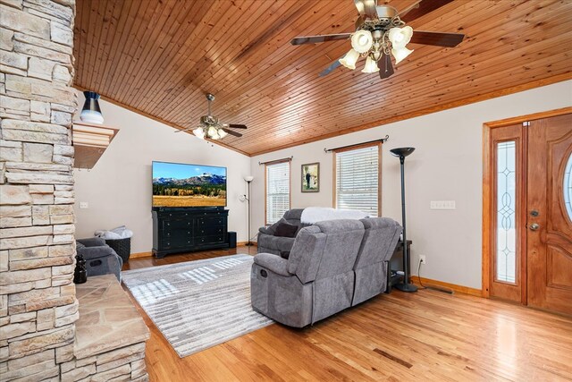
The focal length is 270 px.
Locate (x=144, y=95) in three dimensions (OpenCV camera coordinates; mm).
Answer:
(-2680, -1809, 5059)

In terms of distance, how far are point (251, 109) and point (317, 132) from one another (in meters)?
1.48

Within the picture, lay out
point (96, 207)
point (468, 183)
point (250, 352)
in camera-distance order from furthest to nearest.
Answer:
1. point (96, 207)
2. point (468, 183)
3. point (250, 352)

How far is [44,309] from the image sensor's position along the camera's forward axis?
4.18 feet

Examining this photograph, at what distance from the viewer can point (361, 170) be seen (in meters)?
4.96

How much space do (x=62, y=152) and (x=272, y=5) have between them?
2.29 metres

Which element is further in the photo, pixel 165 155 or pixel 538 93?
pixel 165 155

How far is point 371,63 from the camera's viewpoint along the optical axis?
87.4 inches

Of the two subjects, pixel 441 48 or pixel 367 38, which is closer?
pixel 367 38

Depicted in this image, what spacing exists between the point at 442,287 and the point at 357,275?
168 centimetres

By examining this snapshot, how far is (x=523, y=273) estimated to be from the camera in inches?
127

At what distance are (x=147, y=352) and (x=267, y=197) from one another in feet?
17.1

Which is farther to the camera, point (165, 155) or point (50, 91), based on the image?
point (165, 155)

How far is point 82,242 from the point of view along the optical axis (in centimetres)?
382

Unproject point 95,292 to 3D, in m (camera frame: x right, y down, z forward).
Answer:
(-1.55, 0.82, 2.17)

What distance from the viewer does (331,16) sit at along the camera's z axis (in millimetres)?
2650

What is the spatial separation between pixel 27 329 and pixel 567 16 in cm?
427

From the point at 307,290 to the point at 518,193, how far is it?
2.93 meters

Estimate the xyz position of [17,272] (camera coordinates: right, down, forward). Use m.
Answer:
(-1.21, 0.37, 1.21)

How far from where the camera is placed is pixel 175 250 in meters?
5.96

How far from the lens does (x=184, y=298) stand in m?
3.35

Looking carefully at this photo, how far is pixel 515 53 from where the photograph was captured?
272cm

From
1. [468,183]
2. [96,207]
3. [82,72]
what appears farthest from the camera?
[96,207]
